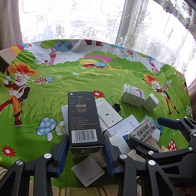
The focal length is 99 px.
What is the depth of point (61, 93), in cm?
28.5
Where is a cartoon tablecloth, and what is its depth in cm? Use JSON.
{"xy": [54, 83], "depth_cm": 30.8}
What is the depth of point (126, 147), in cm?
15.4
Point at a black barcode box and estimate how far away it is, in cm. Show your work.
Position in the image: (83, 119)
Edges: (68, 123), (99, 121)
Size in pixels = sqrt((99 - 68)^2 + (123 - 121)^2) = 31 px
True size ≈ 3.8 cm
Depth = focal length * true size / size in pixels = 99 * 3.8 / 31 = 12.1 cm
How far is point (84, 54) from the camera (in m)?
0.46
